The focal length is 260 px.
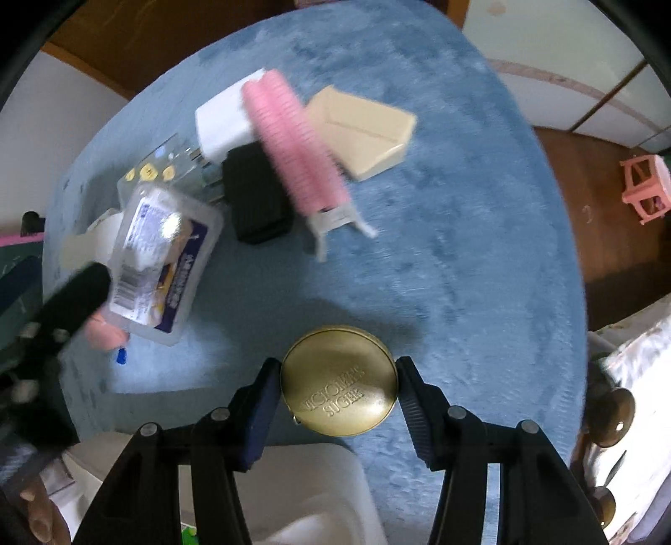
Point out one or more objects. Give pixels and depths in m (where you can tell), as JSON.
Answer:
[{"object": "white moulded tray", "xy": [318, 495], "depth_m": 0.084}, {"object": "blue textured cloth", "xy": [441, 234], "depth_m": 0.130}, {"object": "round brass-coloured tin", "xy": [339, 381], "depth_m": 0.103}, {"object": "small pink plastic stool", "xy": [647, 184]}]

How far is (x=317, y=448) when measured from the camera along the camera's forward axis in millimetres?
133

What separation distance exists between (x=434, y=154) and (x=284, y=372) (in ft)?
0.463

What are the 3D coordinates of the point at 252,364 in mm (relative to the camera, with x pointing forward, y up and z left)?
(149, -42, 53)

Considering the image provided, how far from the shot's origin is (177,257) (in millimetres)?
119

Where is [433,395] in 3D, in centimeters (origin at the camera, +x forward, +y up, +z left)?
(8.4, -3.6, -3.4)

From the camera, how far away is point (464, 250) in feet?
0.419

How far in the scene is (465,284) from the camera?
0.421ft

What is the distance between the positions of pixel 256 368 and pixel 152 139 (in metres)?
0.225

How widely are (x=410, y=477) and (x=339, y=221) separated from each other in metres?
0.162

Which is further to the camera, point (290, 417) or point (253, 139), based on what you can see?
point (290, 417)

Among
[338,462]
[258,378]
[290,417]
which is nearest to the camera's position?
[258,378]

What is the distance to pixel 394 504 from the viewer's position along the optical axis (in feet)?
0.452

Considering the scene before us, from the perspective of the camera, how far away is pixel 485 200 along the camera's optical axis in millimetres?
124

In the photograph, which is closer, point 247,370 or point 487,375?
point 487,375

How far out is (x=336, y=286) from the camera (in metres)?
0.140

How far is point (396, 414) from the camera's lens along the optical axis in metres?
0.136

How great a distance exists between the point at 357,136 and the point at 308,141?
0.091ft
